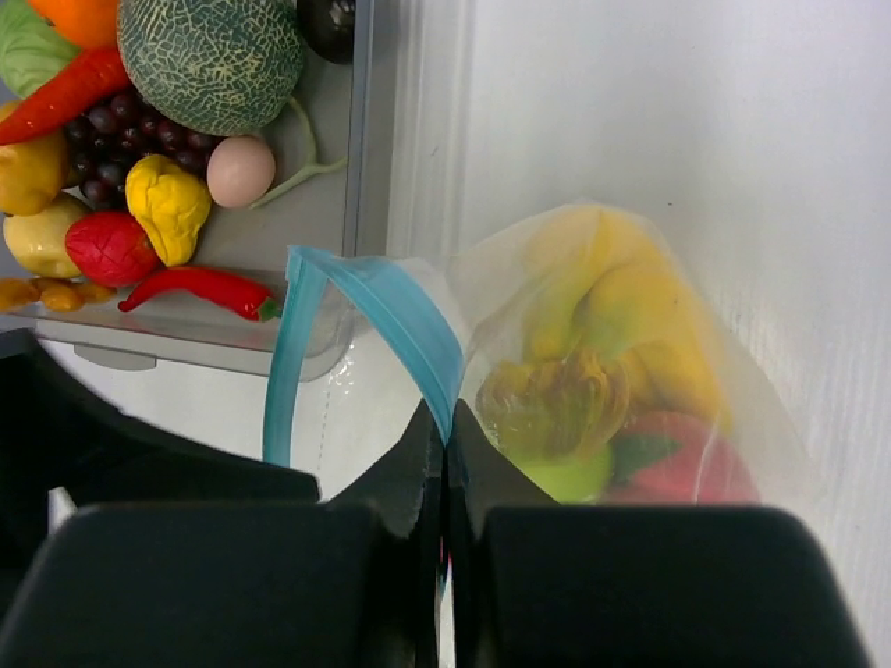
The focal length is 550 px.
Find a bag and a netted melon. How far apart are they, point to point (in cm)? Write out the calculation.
Bag: pixel (595, 369), depth: about 34.7 cm
Netted melon: pixel (215, 63), depth: about 33.7 cm
Difference in the image plane: about 30.7 cm
Depth difference = 34.7 - 33.7 = 1.0 cm
Total distance = sqrt(difference in the image plane^2 + depth difference^2) = sqrt(30.7^2 + 1.0^2) = 30.7 cm
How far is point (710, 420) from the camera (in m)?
0.33
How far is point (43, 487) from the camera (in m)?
0.15
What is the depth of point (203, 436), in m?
0.50
